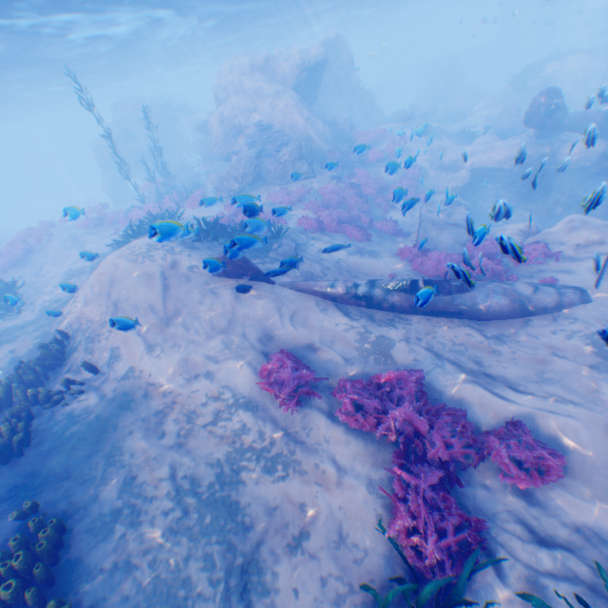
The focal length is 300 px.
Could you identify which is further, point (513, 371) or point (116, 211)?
point (116, 211)

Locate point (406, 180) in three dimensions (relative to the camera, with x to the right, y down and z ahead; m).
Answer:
(6.32, -7.61, 18.81)

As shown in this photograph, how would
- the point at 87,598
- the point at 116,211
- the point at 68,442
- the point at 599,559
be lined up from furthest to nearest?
the point at 116,211
the point at 68,442
the point at 87,598
the point at 599,559

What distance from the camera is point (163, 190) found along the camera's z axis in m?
25.2

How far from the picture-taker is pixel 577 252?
9.73 m

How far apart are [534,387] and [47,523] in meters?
9.99

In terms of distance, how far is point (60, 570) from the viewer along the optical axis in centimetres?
509

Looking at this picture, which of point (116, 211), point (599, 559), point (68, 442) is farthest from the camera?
point (116, 211)

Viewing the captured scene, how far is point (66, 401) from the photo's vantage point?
779 cm

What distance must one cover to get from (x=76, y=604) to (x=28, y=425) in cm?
375

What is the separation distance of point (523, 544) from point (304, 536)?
11.0 feet

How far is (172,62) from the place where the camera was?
121 feet

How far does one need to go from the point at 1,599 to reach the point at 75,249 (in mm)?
18894

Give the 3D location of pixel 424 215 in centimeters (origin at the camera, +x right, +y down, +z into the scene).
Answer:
(518, -383, 1311)

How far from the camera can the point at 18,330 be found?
11.7m

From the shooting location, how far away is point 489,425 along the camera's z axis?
20.2ft

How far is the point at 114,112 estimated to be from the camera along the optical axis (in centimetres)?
3444

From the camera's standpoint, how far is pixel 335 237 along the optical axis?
42.9 ft

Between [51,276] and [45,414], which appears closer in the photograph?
[45,414]

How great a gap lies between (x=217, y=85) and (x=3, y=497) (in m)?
29.4

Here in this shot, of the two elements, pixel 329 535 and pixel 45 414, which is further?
pixel 45 414

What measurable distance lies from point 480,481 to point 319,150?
19362 mm

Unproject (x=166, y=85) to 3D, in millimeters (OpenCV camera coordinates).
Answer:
(-24596, -39064, 54469)
